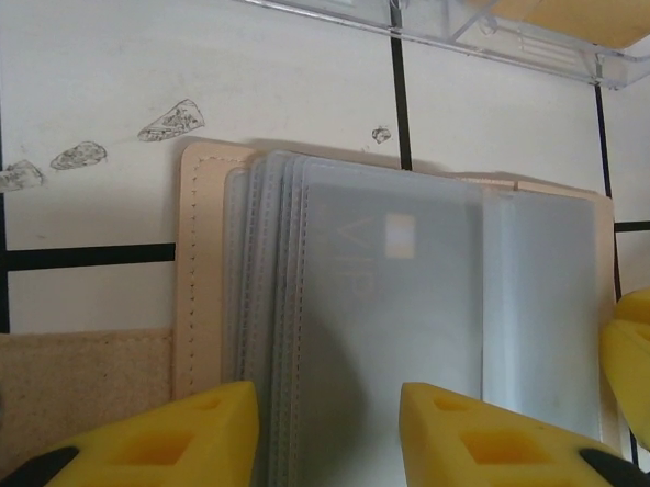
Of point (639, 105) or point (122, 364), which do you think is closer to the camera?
point (122, 364)

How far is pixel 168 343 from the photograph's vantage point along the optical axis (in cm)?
9.4

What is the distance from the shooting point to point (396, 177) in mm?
115

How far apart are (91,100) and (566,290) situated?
0.486ft

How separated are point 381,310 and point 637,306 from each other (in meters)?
0.110

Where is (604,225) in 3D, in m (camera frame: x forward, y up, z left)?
(0.165, 0.007, -0.106)

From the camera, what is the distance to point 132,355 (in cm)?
9.1

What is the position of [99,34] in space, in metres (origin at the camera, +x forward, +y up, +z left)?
(0.092, 0.045, 0.049)

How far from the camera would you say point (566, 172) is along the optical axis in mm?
161

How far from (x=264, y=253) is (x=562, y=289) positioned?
0.104 m

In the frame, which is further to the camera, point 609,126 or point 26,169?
point 609,126

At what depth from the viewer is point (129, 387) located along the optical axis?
9.0 cm

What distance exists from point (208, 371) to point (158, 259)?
27 mm

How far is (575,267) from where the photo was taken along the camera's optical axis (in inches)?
5.83

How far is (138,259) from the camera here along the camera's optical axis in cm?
9.3

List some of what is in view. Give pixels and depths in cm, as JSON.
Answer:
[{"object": "pale credit card", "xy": [390, 307], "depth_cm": 11.1}, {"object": "box", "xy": [500, 22], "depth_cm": 14.9}]

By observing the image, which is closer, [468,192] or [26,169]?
[26,169]

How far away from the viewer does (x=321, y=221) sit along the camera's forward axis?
0.103 metres
